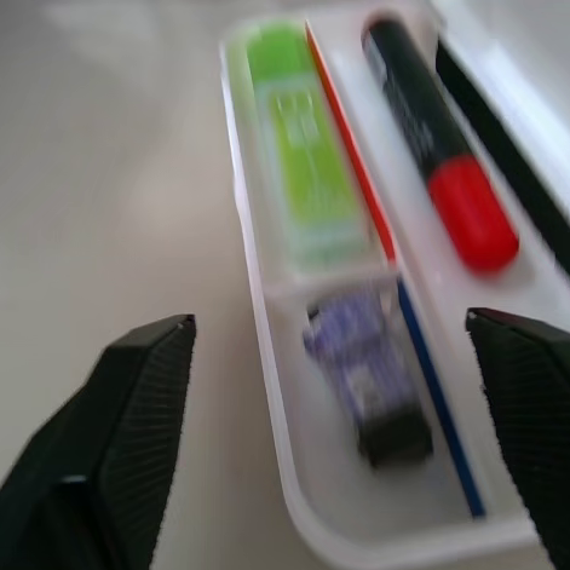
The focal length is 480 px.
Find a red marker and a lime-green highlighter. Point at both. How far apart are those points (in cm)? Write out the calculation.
Red marker: pixel (481, 232), depth ≈ 12.8 cm
Lime-green highlighter: pixel (324, 224), depth ≈ 13.9 cm
Offset across the image ≈ 4.2 cm
Depth offset = 13.9 - 12.8 = 1.1 cm
Straight-line distance = √(offset across the image² + depth offset²) = √(4.2² + 1.1²) = 4.3 cm
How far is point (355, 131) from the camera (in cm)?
18.4
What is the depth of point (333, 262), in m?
0.134
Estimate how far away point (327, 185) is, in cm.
14.6
